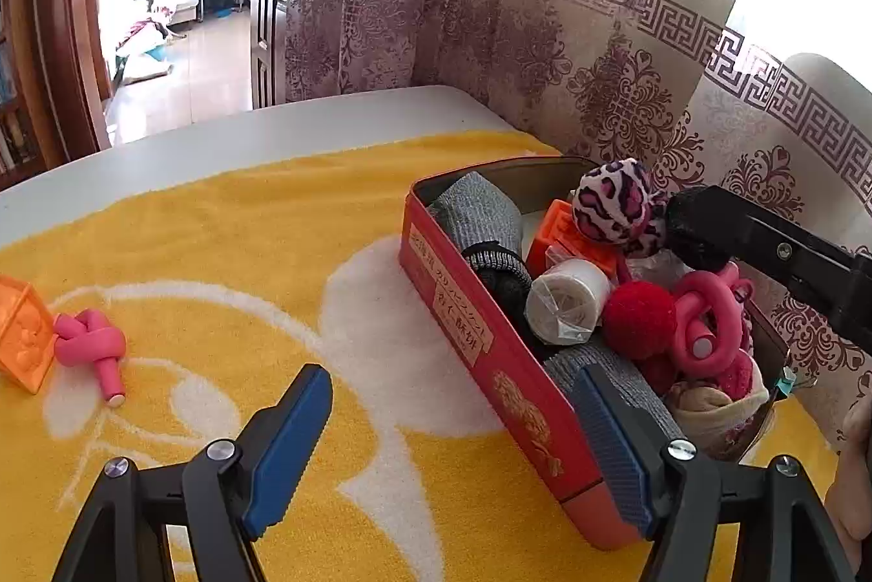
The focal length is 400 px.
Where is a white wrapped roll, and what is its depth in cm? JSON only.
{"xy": [569, 301], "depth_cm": 18.3}
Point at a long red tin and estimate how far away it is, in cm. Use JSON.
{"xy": [498, 359], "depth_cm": 19.1}
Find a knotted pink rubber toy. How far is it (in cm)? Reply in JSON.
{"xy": [708, 320], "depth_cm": 18.8}
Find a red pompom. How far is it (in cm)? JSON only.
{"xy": [640, 320], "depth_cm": 18.1}
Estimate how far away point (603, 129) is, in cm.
43.5
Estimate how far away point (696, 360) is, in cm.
17.6
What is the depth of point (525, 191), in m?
0.320
